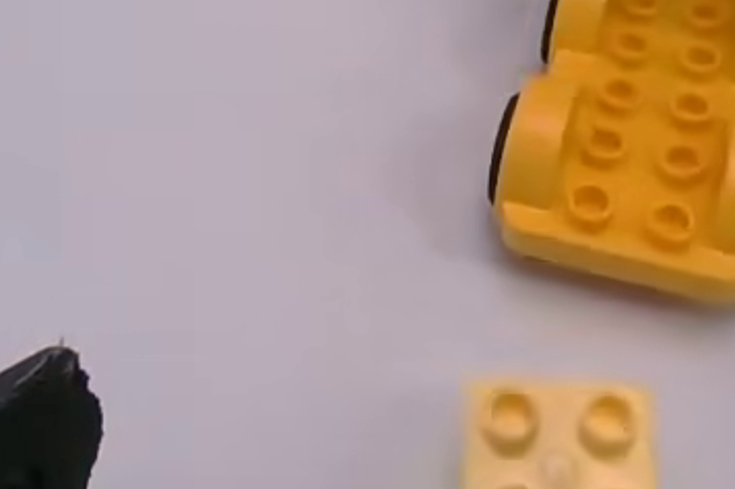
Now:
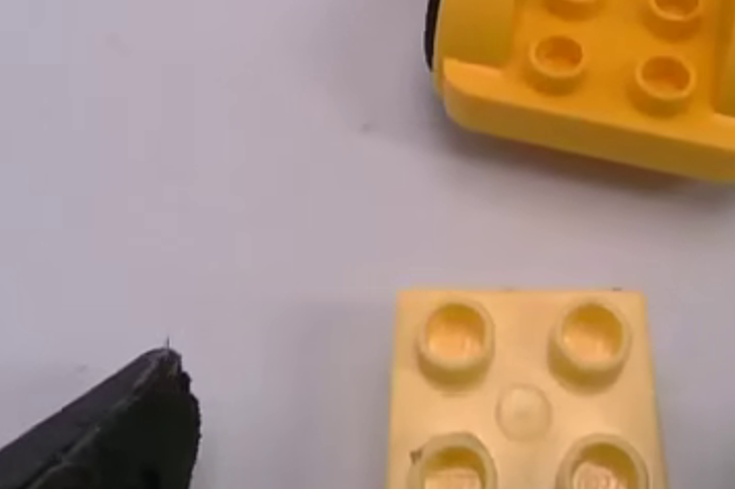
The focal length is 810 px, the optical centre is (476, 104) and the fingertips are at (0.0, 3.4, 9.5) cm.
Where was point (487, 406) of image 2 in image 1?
[534, 467]
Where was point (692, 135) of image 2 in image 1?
[692, 266]
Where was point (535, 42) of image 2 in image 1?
[573, 189]
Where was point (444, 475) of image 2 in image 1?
out of view
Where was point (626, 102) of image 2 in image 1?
[642, 239]
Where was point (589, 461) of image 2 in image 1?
out of view
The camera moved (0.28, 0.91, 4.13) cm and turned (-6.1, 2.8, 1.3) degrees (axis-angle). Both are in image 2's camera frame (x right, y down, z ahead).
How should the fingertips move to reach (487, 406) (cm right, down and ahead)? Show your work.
In image 1: (534, 467)
Lens distortion: small
Without the rotation = (534, 467) rotated by (6.1, -2.8, -1.3) degrees = (500, 366)
Parallax in y = 366 - 406 = -40 px
Pixels from centre = 366 - 104 = 262 px
Depth = (focal length * move down - pixels from centre * move ahead) / parallax = (810 * 0.91 - 262 * 4.13) / (-40) = (737.1 - 1082.06) / (-40) = -344.96 / (-40) = 8.6 cm
Right of the camera = (x - centre x) * depth / focal length = (487 - 476) * 8.6 / 810 = 0.1 cm
Down from the camera = (y - centre y) * depth / focal length = (406 - 104) * 8.6 / 810 = 3.2 cm
Offset = (right, down, depth) - fingertips = (0.1, 3.2, 8.6) - (0.0, 3.4, 9.5) = (0.1, -0.2, -0.9) cm
Would closing now pinch that exact spot? yes
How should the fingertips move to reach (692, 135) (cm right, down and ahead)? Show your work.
In image 1: (692, 266)
Lens distortion: small
Without the rotation = (692, 266) rotated by (6.1, -2.8, -1.3) degrees = (650, 172)
Parallax in x = 650 - 692 = -42 px
Pixels from centre = 650 - 476 = 174 px
Depth = (focal length * move right - pixels from centre * move ahead) / parallax = (810 * 0.28 - 174 * 4.13) / (-42) = (226.8 - 718.62) / (-42) = -491.82 / (-42) = 11.7 cm
Right of the camera = (x - centre x) * depth / focal length = (692 - 476) * 11.7 / 810 = 3.1 cm
Down from the camera = (y - centre y) * depth / focal length = (135 - 104) * 11.7 / 810 = 0.4 cm
Offset = (right, down, depth) - fingertips = (3.1, 0.4, 11.7) - (0.0, 3.4, 9.5) = (3.1, -3.0, 2.2) cm
Would closing now pinch that exact spot? no
